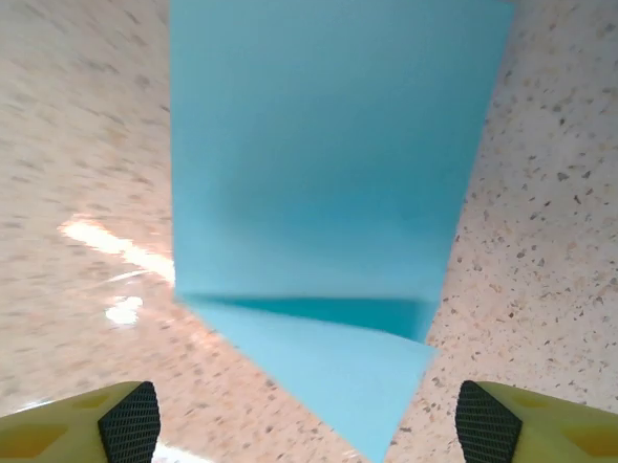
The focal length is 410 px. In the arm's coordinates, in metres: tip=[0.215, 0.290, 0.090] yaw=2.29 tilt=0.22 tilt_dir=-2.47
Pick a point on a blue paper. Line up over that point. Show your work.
Blue paper: pixel (328, 109)
Where the gripper would land: (304, 284)
Gap right in the picture ~ 0.010 m
Gap up in the picture ~ 0.071 m
Picture right, in the arm's axes = (cos(yaw), sin(yaw)) = (cos(2.29), sin(2.29)) = (-0.659, 0.752)
Picture up, in the arm's axes = (-sin(yaw), cos(yaw)) = (-0.752, -0.659)
Move = gap right * picture right + gap up * picture up = 0.010 * (-0.659, 0.752) + 0.071 * (-0.752, -0.659) = (-0.060, -0.039) m
New position = tip + move = (0.215, 0.290) + (-0.060, -0.039) = (0.155, 0.251) m
Distance to move = sqrt((-0.060)**2 + (-0.039)**2) = 0.072 m
Already lined up (within 0.02 m)? 0.072 >= 0.02, so no
